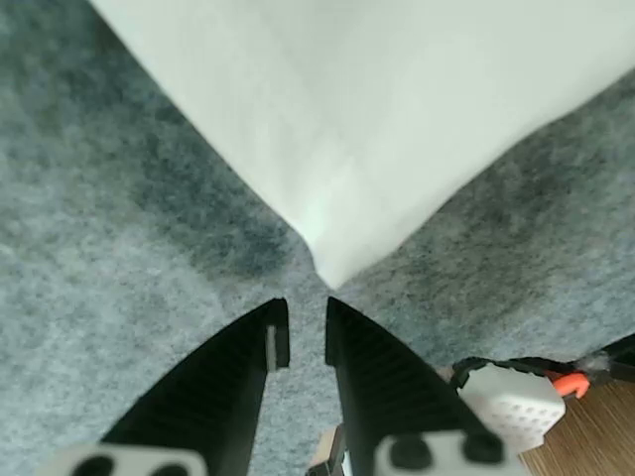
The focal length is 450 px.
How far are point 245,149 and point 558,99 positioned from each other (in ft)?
0.227

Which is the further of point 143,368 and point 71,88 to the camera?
point 143,368

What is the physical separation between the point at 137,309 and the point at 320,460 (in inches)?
6.01

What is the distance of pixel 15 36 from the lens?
6.8 centimetres

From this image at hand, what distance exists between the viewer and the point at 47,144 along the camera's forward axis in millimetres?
81

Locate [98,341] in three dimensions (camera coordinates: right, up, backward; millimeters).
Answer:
(-55, -28, -120)

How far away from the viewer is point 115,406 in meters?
0.140

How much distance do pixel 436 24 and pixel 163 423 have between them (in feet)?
0.284

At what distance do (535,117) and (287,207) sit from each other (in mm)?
59

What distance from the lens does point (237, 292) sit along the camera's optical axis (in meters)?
0.123

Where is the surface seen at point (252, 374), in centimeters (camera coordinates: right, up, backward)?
(-1.2, -3.0, -9.9)

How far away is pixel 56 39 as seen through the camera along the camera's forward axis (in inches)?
2.73

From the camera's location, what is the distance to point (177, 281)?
114 mm

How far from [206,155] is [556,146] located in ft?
0.278

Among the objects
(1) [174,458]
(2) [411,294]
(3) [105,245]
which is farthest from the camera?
(2) [411,294]

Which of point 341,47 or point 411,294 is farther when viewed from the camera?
point 411,294

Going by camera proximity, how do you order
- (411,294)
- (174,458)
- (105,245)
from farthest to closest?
(411,294) > (105,245) > (174,458)

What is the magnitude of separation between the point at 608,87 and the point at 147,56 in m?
0.098

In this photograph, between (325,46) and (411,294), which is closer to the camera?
(325,46)

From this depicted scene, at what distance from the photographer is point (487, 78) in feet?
0.300

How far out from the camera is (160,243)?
4.09 inches

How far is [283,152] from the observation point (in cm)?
9.5

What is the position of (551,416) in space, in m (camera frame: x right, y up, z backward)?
(0.105, -0.078, -0.197)
